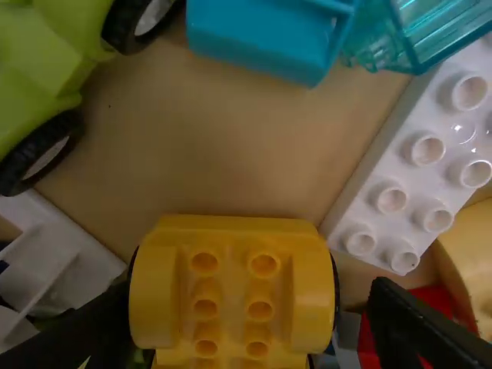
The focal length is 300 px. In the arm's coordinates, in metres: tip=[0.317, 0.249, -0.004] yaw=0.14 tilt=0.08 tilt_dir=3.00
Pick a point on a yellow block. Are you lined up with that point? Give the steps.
Yellow block: at (232, 254)
Where the gripper would land: (254, 296)
Gap right in the picture ≈ -0.006 m
Gap up in the picture ≈ 0.022 m
Picture right, in the arm's axes = (cos(yaw), sin(yaw)) = (cos(0.14), sin(0.14)) = (0.990, 0.140)
Picture up, in the arm's axes = (-sin(yaw), cos(yaw)) = (-0.140, 0.990)
Move = gap right * picture right + gap up * picture up = -0.006 * (0.990, 0.140) + 0.022 * (-0.140, 0.990) = (-0.009, 0.021) m
Target = tip + move = (0.317, 0.249) + (-0.009, 0.021) = (0.308, 0.270) m
Distance to move = sqrt((-0.009)^2 + 0.021^2) = 0.023 m
Lined up (within 0.02 m)? 0.023 >= 0.02, so no
